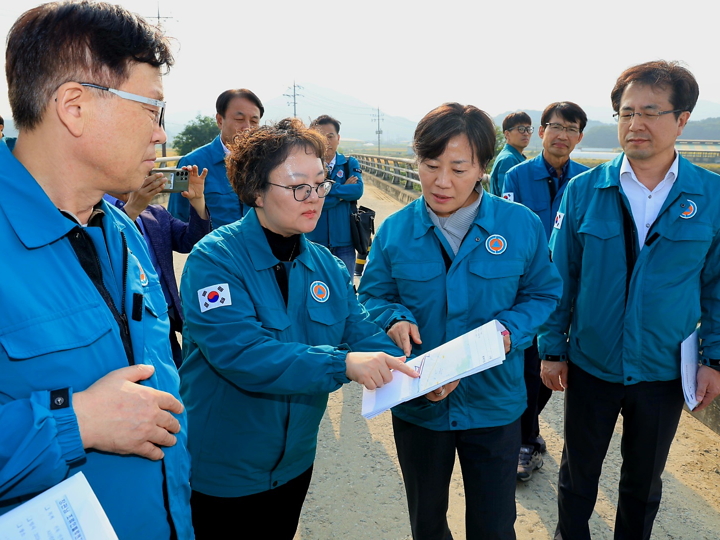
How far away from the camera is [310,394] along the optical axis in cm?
198

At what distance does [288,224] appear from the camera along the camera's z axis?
2.12 metres

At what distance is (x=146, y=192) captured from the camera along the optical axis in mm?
3012

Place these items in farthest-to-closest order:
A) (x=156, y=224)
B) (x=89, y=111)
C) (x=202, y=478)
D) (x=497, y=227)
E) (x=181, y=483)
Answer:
(x=156, y=224) > (x=497, y=227) > (x=202, y=478) > (x=181, y=483) > (x=89, y=111)

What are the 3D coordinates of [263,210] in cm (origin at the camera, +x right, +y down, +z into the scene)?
(-41, -25, 218)

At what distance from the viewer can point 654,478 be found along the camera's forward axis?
2.55m

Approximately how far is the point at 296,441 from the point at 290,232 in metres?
0.84

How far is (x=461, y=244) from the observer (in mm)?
2329

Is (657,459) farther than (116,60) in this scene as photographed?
Yes

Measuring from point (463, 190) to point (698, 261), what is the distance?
1206 millimetres

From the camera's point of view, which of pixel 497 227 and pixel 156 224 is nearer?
pixel 497 227

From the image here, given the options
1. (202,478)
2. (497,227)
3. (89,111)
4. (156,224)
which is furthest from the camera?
(156,224)

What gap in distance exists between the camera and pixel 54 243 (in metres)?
1.22

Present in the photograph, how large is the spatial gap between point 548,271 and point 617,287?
433 mm

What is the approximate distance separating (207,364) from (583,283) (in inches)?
74.9

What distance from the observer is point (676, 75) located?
2.61m

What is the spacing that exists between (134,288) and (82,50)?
0.62m

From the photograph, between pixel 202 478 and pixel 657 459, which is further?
pixel 657 459

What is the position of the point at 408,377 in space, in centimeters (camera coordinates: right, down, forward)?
(18, 40, 194)

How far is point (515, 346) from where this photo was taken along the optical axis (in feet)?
7.16

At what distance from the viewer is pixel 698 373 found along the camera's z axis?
8.47ft

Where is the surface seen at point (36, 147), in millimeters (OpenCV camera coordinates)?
(-791, -298, 1241)

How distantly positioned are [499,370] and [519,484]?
1.53 metres
